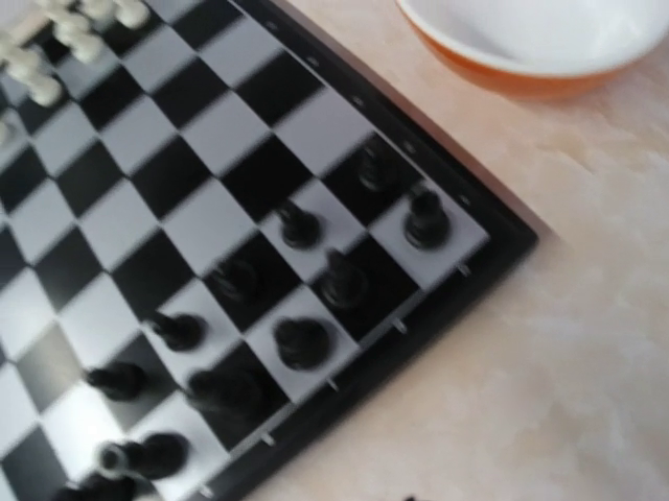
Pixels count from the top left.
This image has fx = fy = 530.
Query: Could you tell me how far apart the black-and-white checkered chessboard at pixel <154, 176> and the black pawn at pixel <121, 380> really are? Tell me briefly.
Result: roughly 9 cm
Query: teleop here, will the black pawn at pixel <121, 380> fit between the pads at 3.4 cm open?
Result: yes
